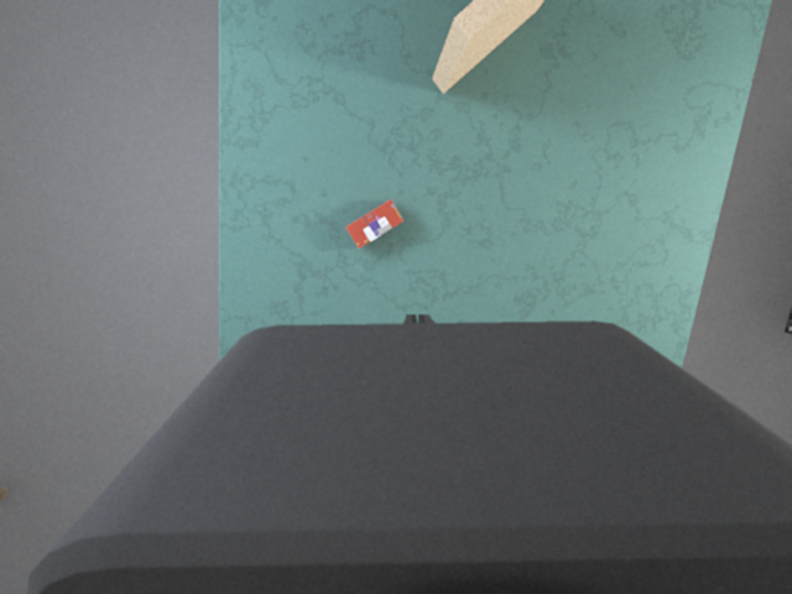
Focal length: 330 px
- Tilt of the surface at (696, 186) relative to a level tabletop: 0°
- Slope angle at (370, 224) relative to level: 0°
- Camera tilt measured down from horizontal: 79°
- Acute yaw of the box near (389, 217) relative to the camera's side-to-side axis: 31°
